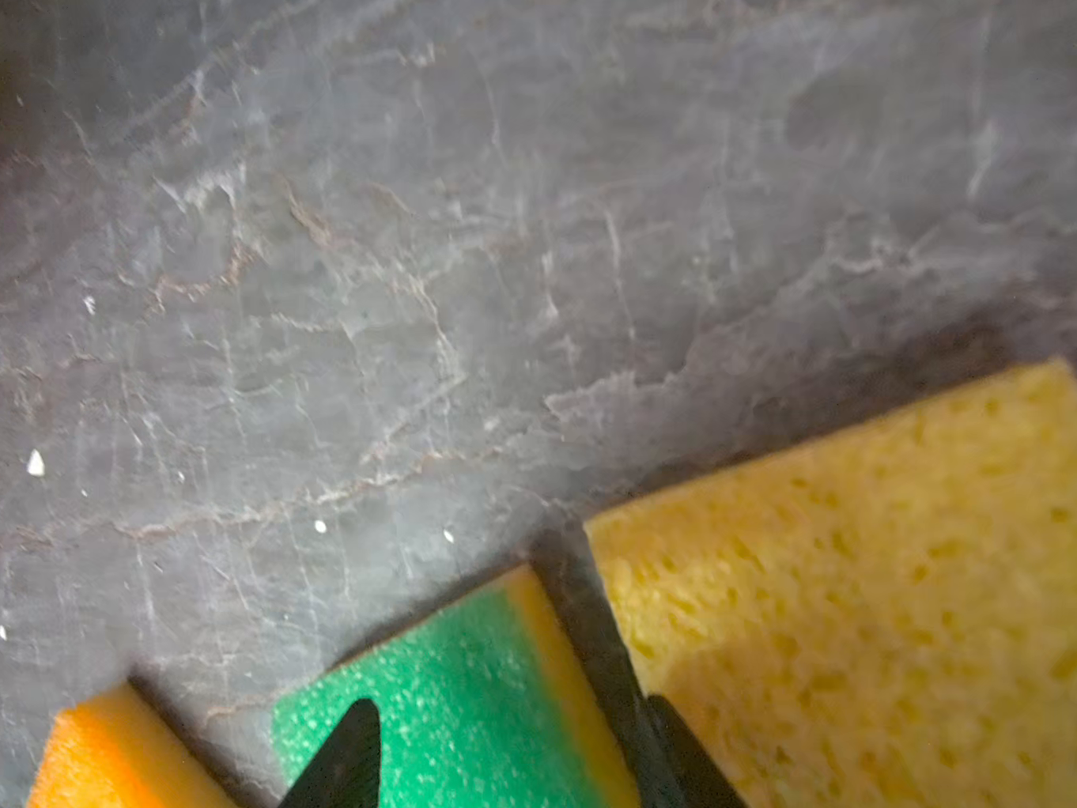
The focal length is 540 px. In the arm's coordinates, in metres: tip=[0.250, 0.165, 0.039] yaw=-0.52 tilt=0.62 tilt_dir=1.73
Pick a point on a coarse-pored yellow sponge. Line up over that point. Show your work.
Coarse-pored yellow sponge: pixel (902, 624)
Going straight down, the gripper lands at: (514, 705)
Error right in the image ≈ 0.063 m
Error up in the image ≈ 0.022 m
Image right, in the arm's axes = (cos(yaw), sin(yaw)) = (cos(-0.52), sin(-0.52)) = (0.868, -0.497)
Image up, in the arm's axes = (-sin(yaw), cos(yaw)) = (0.497, 0.868)
Move = error right × image right + error up × image up = 0.063 × (0.868, -0.497) + 0.022 × (0.497, 0.868) = (0.066, -0.012) m
Target = tip + move = (0.250, 0.165) + (0.066, -0.012) = (0.316, 0.153) m
Distance to move = √(0.066² + (-0.012)²) = 0.067 m
Lined up already (within 0.02 m)? 0.067 ≥ 0.02, so no
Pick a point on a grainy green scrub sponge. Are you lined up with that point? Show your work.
Grainy green scrub sponge: pixel (473, 772)
Going straight down, the gripper lands at: (514, 705)
Error right in the image ≈ -0.009 m
Error up in the image ≈ -0.013 m
Image right, in the arm's axes = (cos(yaw), sin(yaw)) = (cos(-0.52), sin(-0.52)) = (0.868, -0.497)
Image up, in the arm's axes = (-sin(yaw), cos(yaw)) = (0.497, 0.868)
Move = error right × image right + error up × image up = -0.009 × (0.868, -0.497) + (-0.013) × (0.497, 0.868) = (-0.014, -0.007) m
Target = tip + move = (0.250, 0.165) + (-0.014, -0.007) = (0.236, 0.158) m
Distance to move = √((-0.014)² + (-0.007)²) = 0.016 m
Lined up (within 0.02 m)? 0.016 < 0.02, so yes
